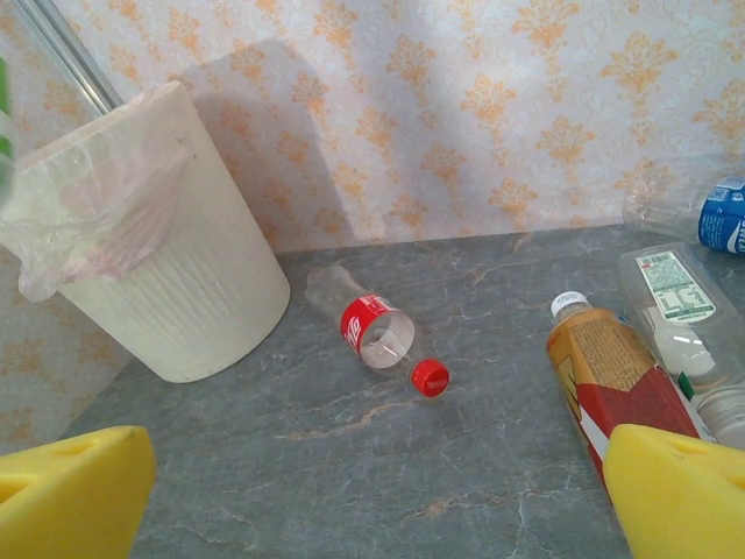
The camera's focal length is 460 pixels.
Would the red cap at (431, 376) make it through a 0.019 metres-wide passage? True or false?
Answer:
false
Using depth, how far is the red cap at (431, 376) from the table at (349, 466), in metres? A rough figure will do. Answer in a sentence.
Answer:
The segment joining the red cap at (431, 376) and the table at (349, 466) has a length of 0.11 metres.
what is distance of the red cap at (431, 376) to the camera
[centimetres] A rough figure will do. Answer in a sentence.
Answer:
From where the picture was taken, the red cap at (431, 376) is about 38 centimetres away.
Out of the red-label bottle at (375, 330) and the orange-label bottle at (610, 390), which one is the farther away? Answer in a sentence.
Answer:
Of the red-label bottle at (375, 330) and the orange-label bottle at (610, 390), the one sitting further away is the red-label bottle.
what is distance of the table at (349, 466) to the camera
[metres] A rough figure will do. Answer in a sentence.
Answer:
From where the picture was taken, the table at (349, 466) is about 0.39 metres away.
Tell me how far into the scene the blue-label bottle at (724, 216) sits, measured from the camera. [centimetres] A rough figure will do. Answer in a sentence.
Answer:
The camera is separated from the blue-label bottle at (724, 216) by 38 centimetres.
